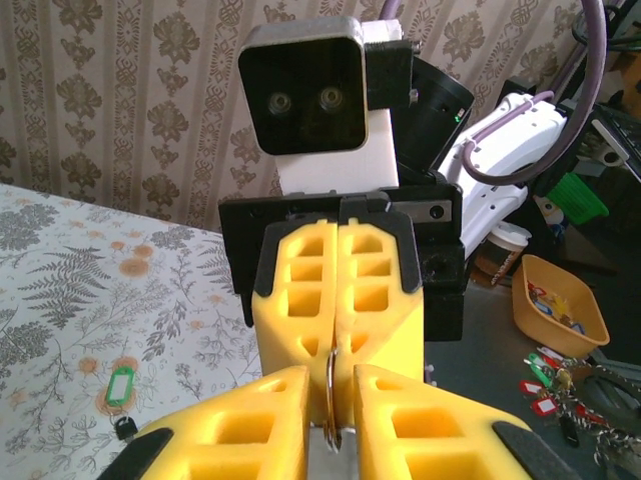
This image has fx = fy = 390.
| camera depth of the surface at column 455, row 148 | 35.1 cm |
| depth at the green-headed key at pixel column 118, row 386 | 43.4 cm |
| the surface at column 532, row 259 camera distance | 88.6 cm |
| the surface at column 607, row 230 camera distance | 357.3 cm |
